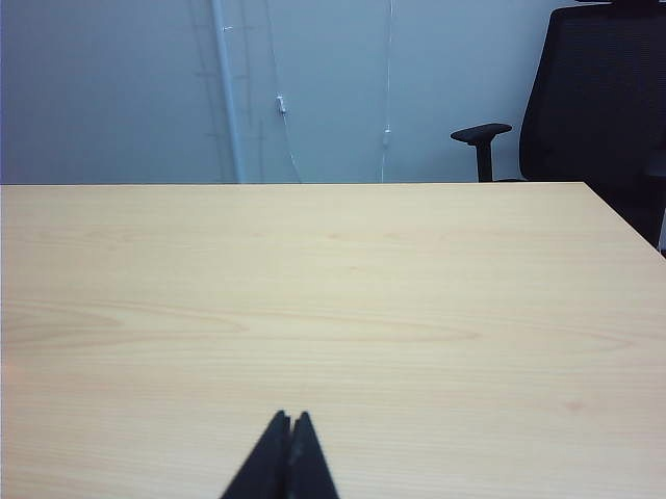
Work out how far the spot at (155, 446) is from the camera's viewpoint. Report lengths in meters. 0.29
Find the chair and give the pixel. Don't guess: give 'can't see it' if it isn't shown. (599, 103)
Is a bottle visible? no
